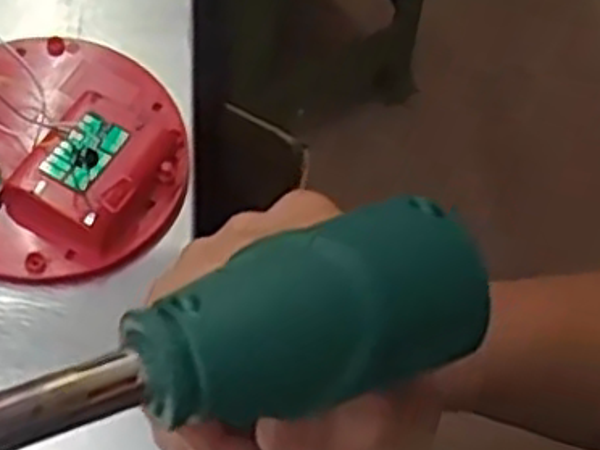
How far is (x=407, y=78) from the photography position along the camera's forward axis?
1.393 meters

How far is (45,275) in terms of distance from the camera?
37.0 centimetres

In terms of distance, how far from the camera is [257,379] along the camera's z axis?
0.679 ft

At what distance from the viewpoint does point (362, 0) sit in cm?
143.9

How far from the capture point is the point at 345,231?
22.5 cm

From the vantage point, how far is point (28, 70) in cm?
41.7

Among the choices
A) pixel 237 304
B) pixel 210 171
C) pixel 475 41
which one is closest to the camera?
pixel 237 304

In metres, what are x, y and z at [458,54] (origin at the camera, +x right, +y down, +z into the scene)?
(0.259, -0.287, 1.636)

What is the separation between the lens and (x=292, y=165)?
890 mm

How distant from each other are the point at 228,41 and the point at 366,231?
1.004 metres

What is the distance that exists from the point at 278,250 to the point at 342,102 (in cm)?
115.6

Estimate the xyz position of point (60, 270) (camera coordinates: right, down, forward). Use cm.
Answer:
(-9.6, 1.8, 37.2)

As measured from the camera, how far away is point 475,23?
5.279 feet

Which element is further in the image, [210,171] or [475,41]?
[475,41]

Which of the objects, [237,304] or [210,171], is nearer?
[237,304]

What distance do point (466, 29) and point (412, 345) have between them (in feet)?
4.759

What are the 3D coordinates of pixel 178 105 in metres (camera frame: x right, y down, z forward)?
(-0.056, -0.054, 0.425)

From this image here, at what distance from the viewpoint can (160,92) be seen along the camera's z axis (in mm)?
424

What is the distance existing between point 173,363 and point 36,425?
31 millimetres

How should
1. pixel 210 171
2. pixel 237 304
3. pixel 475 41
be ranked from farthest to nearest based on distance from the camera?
1. pixel 475 41
2. pixel 210 171
3. pixel 237 304

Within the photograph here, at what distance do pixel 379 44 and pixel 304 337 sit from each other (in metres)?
1.138

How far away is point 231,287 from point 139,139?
0.192 m
